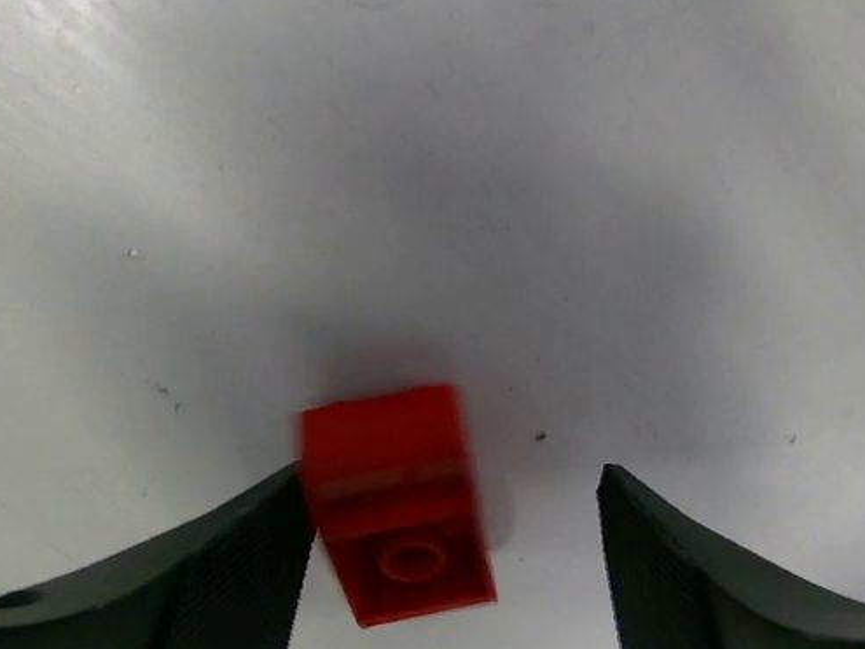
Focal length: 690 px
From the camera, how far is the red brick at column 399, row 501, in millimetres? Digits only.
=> 125
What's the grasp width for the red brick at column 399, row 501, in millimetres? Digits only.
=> 31
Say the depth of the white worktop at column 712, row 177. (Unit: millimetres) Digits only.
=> 116
